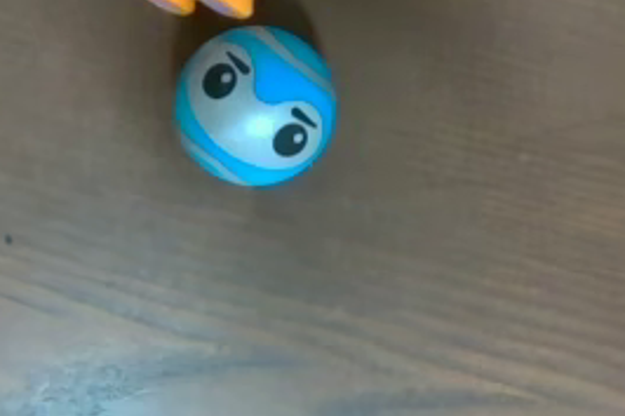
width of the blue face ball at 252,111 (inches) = 2
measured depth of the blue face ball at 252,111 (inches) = 10
